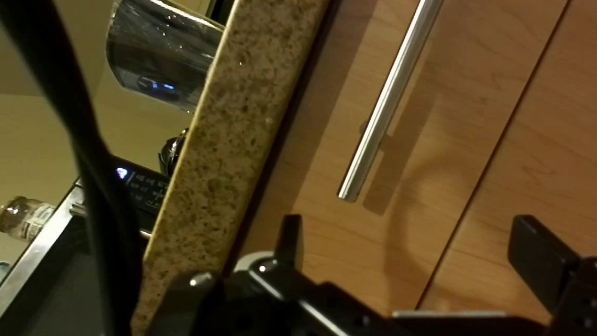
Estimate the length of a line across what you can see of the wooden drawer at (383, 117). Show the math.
Real span ≈ 12.2 cm
Edge pixels: (308, 85), (486, 162)
Apparent span = sqrt((486 - 308)^2 + (162 - 85)^2) = 194 px
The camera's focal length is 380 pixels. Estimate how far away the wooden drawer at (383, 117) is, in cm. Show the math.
Distance from the camera = focal length * real span / apparent span = 380 * 12.2 / 194 = 23.9 cm
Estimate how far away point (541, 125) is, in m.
0.244
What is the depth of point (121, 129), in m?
3.484
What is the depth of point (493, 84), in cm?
23.6
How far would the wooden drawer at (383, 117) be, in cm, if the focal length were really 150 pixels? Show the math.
Distance from the camera = focal length * real span / apparent span = 150 * 12.2 / 194 = 9.4 cm
